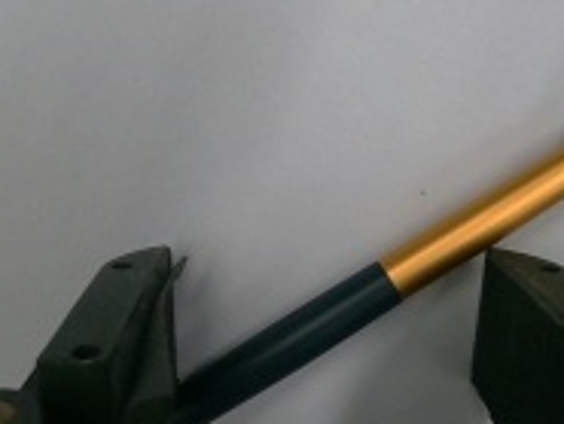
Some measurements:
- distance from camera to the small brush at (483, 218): 4 inches.
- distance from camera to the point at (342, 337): 4 inches.
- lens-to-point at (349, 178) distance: 4 inches.
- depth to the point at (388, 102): 4 inches.
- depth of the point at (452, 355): 4 inches.
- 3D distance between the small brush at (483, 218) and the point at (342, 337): 1 inch.
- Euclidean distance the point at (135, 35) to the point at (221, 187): 1 inch.
